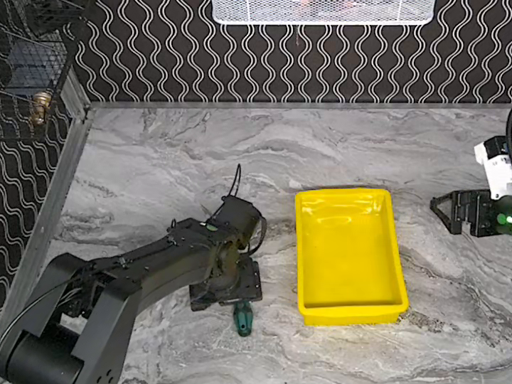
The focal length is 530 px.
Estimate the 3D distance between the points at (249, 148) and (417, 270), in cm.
43.4
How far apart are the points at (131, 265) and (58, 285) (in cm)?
7.4
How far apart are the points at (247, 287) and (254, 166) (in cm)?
33.9
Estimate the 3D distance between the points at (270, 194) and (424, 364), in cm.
42.9
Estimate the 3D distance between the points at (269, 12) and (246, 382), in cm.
61.3
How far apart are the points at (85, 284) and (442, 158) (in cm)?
82.4
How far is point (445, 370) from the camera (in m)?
0.860
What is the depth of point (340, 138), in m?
1.173
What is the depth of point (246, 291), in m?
0.845
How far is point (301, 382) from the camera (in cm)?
84.7
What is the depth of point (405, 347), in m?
0.881
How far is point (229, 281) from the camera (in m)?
0.790
